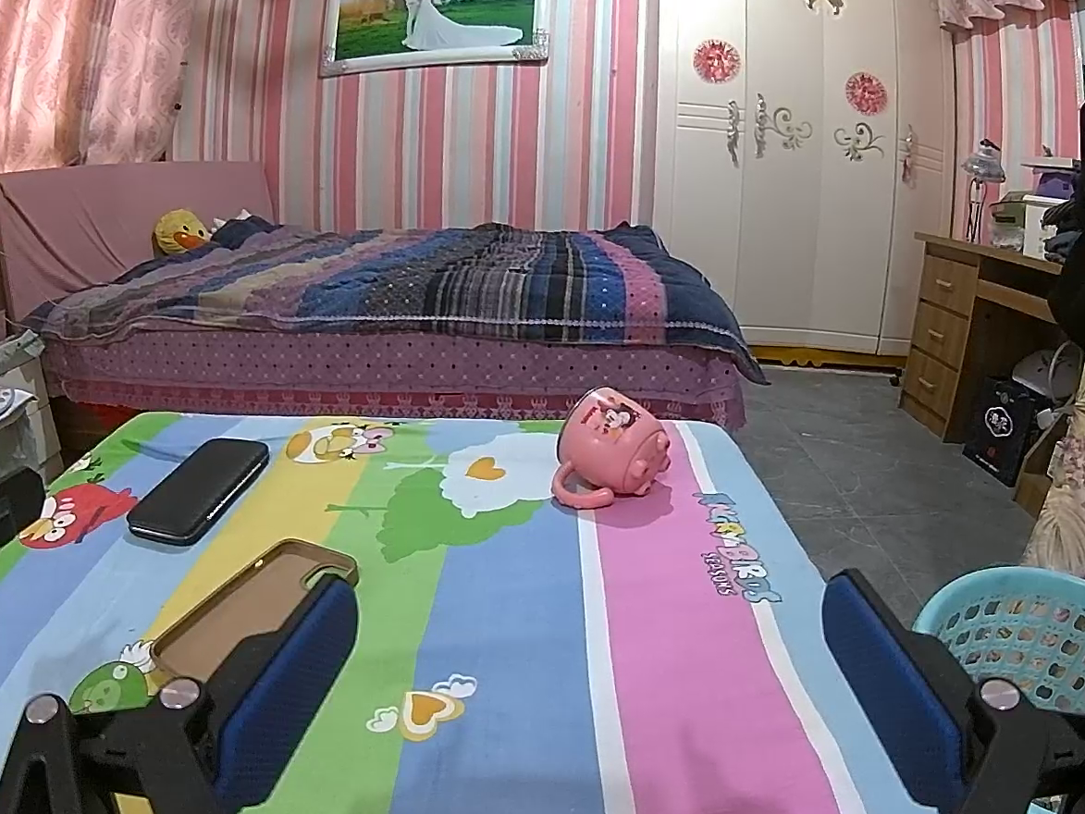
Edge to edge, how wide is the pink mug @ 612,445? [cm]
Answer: 8.5 cm, roughly.
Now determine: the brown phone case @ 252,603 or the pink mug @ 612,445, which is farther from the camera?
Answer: The pink mug, by depth.
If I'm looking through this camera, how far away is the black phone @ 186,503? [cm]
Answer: Roughly 38.4 cm.
